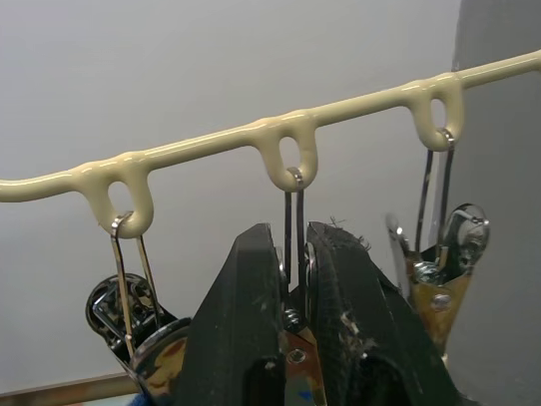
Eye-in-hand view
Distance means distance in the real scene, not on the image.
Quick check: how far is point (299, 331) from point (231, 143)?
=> About 2 inches.
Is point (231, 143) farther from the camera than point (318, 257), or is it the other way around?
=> Point (231, 143).
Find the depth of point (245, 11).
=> About 30 inches.
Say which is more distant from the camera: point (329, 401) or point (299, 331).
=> Point (299, 331).
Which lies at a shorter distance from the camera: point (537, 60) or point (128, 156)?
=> Point (128, 156).
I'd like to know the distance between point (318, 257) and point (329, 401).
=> About 1 inch.
